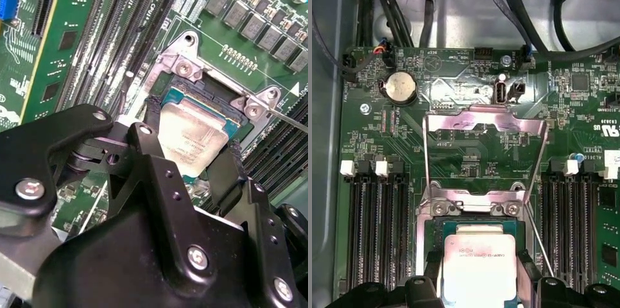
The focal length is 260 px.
Is the cpu at (193, 137) nearer than 2in to the camera or not? (yes/no)
no
Okay, how far behind the point at (80, 246) does the point at (61, 68) sit? Use inches.
2.9in
Tell me the distance between the camera and the point at (248, 111). Use inches.
5.6in
